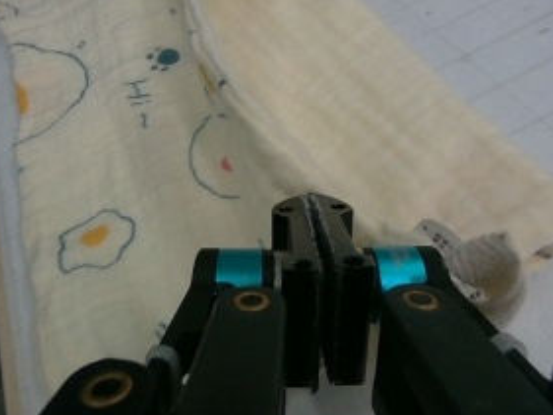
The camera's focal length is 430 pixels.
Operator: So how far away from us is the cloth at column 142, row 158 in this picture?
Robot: 6.7 inches
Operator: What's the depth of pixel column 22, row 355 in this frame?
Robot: 5.3 inches
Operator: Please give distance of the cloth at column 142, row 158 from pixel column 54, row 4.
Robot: 5.6 inches
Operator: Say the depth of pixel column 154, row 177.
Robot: 6.4 inches
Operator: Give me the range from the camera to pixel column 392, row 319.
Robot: 2.6 inches
